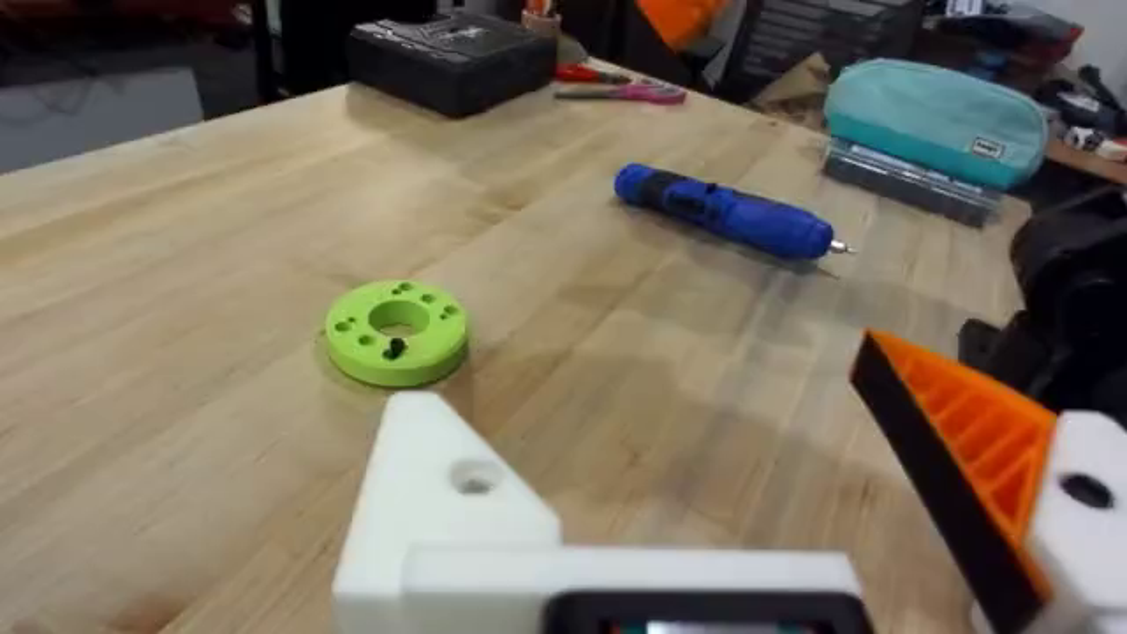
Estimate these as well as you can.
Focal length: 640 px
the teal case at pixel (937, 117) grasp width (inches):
4
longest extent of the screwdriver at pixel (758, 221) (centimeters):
24
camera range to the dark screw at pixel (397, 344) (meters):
0.38
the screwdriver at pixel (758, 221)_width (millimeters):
44
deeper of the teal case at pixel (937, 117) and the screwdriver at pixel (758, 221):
teal case
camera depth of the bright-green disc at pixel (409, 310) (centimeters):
42
